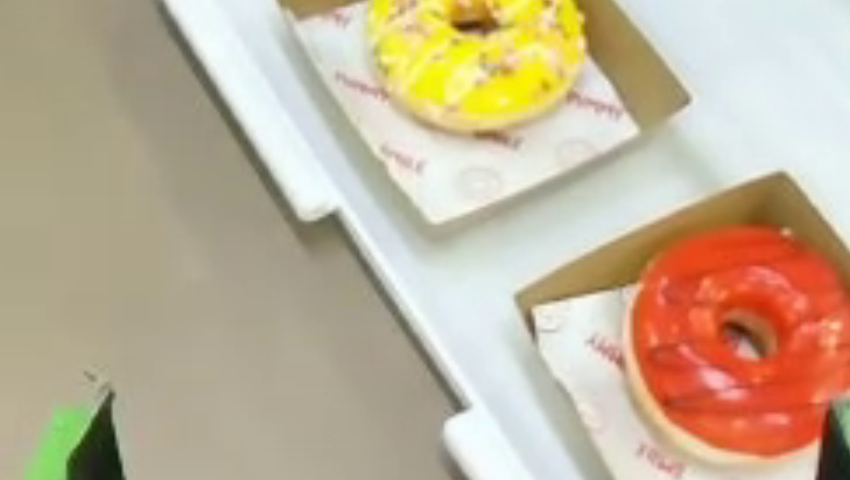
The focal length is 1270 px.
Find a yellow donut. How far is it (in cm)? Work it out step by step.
Pixel: (470, 22)
Edges: (377, 59), (574, 10)
Size in the image = √((574 − 377)² + (59 − 10)²) = 203 px
Physical size ≈ 8.8 cm
Distance = focal length × physical size ÷ size in the image = 1270 × 8.8 ÷ 203 = 55.1 cm
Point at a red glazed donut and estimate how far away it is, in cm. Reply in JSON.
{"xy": [743, 320], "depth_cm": 46.1}
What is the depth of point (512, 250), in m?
0.51
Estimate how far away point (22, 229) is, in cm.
50.0
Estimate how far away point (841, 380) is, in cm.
44.3
